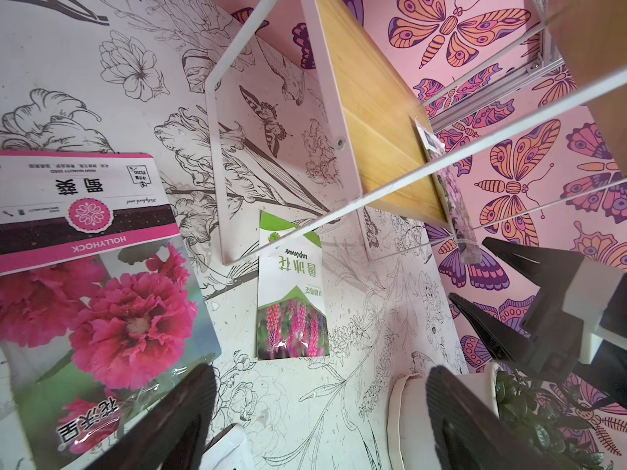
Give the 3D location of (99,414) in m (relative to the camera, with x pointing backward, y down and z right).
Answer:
(-0.166, 0.101, -0.128)

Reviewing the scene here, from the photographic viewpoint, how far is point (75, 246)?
0.588 ft

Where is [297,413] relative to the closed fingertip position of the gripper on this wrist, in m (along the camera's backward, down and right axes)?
(-0.175, 0.120, -0.020)

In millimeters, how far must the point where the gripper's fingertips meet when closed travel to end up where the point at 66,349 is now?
165

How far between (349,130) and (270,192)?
18.4 centimetres

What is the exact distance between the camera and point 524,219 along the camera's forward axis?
2.188 feet

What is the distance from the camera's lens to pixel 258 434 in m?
0.236

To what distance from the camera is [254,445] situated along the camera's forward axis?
0.230 metres

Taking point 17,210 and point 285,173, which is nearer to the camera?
point 17,210

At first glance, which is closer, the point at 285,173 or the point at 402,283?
the point at 285,173

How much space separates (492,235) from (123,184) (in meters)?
0.817

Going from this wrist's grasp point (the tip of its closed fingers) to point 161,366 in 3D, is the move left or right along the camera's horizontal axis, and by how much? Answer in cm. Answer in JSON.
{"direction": "left", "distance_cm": 11.3}

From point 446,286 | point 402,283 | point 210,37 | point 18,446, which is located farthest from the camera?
point 446,286

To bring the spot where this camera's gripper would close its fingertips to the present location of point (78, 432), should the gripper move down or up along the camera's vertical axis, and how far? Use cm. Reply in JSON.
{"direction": "down", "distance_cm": 5.7}

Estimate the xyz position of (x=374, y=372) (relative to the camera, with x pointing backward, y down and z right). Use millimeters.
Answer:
(-385, 188, 89)

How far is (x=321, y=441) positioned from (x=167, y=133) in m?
0.331

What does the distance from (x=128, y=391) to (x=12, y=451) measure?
5.0 centimetres

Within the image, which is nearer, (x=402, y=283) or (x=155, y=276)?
(x=155, y=276)

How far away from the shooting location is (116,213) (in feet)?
0.661

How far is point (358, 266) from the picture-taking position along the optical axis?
439 millimetres

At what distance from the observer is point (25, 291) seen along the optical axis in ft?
0.518

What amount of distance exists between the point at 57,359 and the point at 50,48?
0.211m

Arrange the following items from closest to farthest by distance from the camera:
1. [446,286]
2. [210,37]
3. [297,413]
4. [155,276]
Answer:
[155,276]
[297,413]
[210,37]
[446,286]

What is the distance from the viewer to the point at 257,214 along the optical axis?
0.309 meters

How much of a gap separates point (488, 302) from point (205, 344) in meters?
0.757

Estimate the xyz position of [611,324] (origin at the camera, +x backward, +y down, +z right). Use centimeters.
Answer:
(-15.9, 5.3, 18.8)

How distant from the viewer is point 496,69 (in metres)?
0.672
